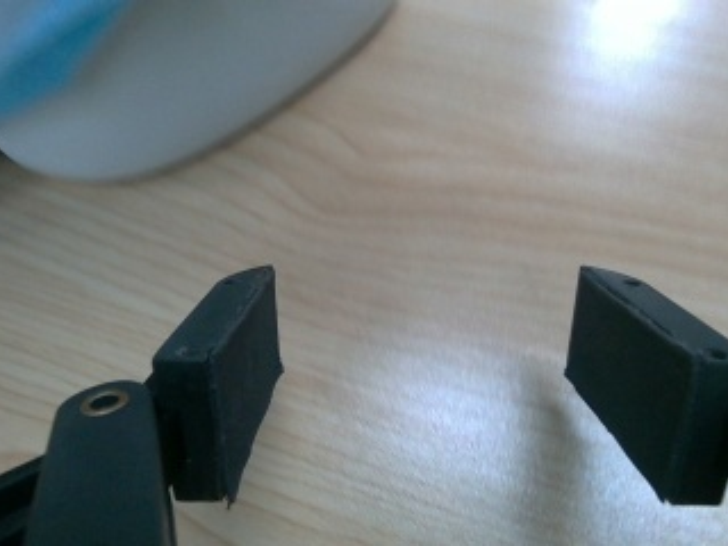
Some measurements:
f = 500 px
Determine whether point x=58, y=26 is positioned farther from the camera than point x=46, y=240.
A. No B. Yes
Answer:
A
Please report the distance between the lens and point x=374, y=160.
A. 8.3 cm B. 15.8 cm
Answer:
B
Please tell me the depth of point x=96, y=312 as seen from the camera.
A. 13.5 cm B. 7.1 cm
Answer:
A
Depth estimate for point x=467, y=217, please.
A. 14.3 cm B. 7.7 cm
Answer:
A
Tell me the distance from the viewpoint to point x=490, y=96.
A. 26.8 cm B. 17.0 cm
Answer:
B
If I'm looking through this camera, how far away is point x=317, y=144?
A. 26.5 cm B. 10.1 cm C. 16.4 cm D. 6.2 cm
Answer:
C
